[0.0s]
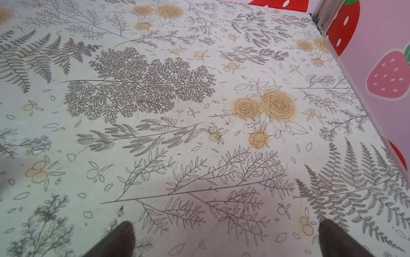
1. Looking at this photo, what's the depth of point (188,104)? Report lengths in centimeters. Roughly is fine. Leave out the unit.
21
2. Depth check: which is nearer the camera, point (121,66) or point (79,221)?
point (79,221)
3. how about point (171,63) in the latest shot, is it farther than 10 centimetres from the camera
Yes
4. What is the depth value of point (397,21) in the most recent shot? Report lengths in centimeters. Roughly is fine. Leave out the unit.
25
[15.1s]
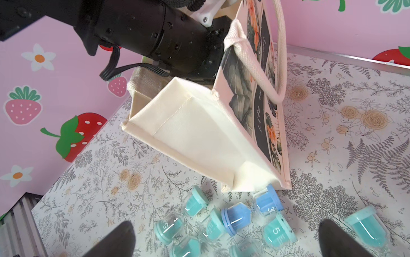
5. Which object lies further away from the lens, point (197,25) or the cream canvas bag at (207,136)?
cream canvas bag at (207,136)
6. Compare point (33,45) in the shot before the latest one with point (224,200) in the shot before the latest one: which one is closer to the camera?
point (224,200) in the shot before the latest one
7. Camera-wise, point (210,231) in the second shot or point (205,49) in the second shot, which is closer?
point (205,49) in the second shot
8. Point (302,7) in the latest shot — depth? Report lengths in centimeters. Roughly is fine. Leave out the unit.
41
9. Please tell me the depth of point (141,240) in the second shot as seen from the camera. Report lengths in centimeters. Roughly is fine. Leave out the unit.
40
